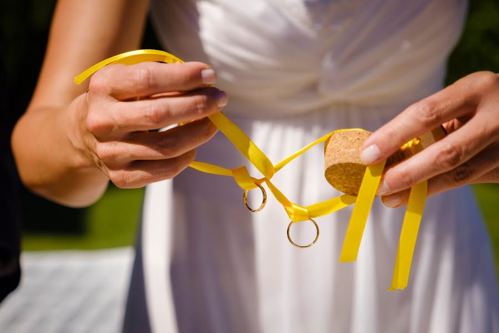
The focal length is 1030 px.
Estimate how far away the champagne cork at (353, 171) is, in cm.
62.6
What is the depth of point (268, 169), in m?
0.624
